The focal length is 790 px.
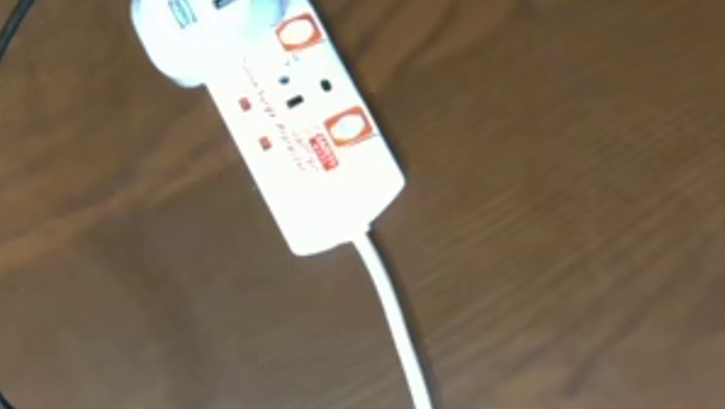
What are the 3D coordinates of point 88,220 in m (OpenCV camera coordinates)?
(-0.148, 0.008, 0.410)

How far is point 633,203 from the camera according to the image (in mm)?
410

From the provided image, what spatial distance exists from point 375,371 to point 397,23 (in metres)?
0.180

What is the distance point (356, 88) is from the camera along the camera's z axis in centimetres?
41.8

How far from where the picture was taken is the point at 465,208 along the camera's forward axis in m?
0.411

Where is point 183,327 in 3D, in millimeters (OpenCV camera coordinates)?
(-94, 65, 405)

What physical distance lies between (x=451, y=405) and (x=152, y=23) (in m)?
0.236

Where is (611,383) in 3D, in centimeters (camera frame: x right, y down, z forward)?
(11.9, 8.7, 40.2)

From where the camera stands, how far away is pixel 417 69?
420 millimetres

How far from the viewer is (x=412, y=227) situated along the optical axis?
0.411m

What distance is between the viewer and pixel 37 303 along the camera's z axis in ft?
1.335

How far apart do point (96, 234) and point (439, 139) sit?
18.8cm

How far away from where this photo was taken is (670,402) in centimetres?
40.1

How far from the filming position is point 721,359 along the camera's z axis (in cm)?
40.2

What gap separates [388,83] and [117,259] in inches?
6.68

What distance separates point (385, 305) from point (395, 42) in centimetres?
13.7

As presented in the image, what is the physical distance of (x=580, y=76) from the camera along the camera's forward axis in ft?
1.374

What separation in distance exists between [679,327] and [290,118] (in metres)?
0.214
